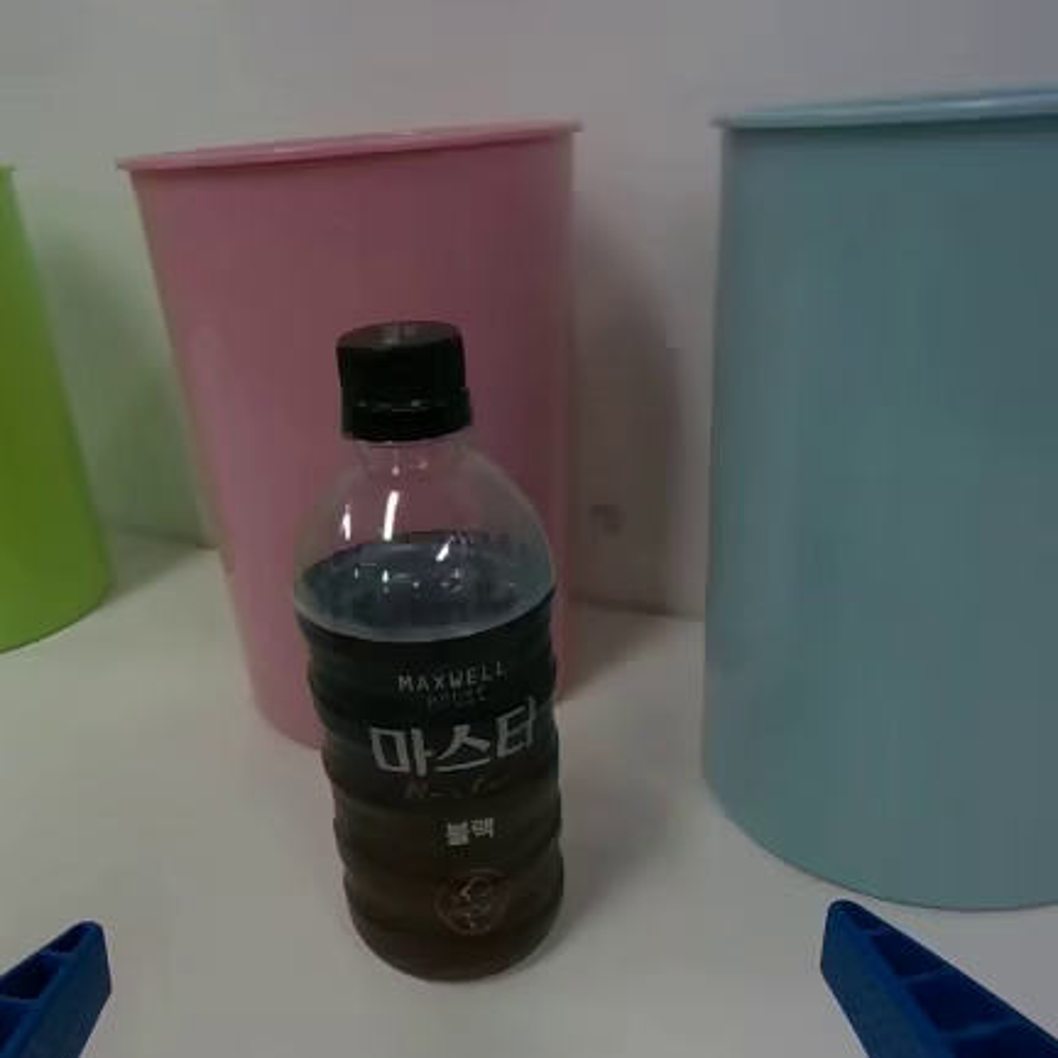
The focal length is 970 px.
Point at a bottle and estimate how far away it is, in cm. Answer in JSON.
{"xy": [422, 603], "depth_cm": 22.7}
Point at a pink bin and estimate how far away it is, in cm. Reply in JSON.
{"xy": [255, 277], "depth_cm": 30.0}
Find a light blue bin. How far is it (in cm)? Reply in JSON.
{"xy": [885, 576], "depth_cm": 25.5}
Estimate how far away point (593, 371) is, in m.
0.442
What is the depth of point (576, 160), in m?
0.403
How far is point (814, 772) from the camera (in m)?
0.298
